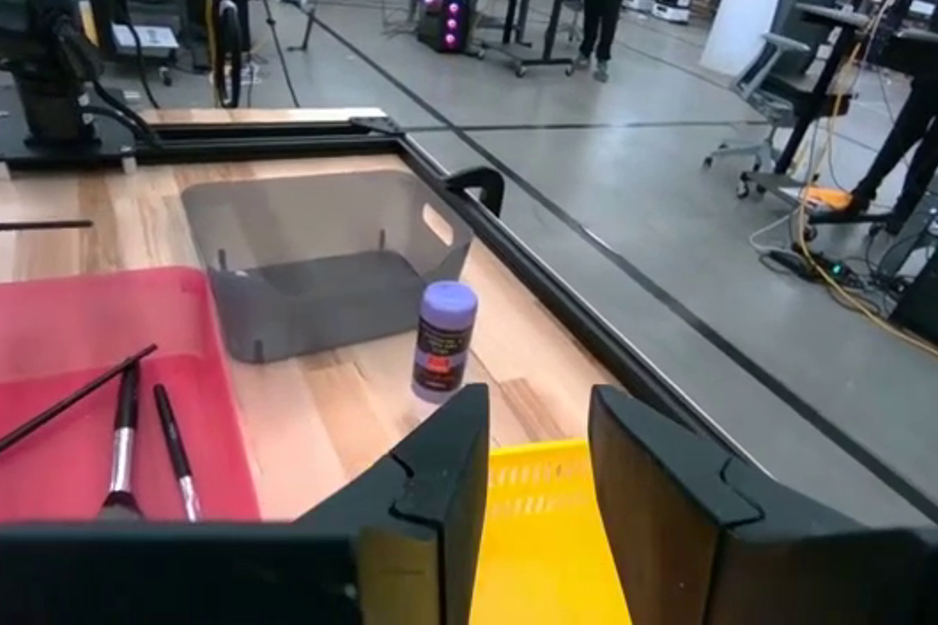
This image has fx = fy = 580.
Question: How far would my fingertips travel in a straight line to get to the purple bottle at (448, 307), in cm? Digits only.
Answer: 23.3

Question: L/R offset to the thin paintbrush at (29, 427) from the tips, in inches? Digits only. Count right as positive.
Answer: -10.7

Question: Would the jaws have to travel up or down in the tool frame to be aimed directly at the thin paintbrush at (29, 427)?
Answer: down

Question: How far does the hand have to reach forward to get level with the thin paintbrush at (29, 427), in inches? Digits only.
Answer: 7.3

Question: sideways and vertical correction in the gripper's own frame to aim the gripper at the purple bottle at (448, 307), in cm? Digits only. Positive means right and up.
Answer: (-3.3, -6.3)

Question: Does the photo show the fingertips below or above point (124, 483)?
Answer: above

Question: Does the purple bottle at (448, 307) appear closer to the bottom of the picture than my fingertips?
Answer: no

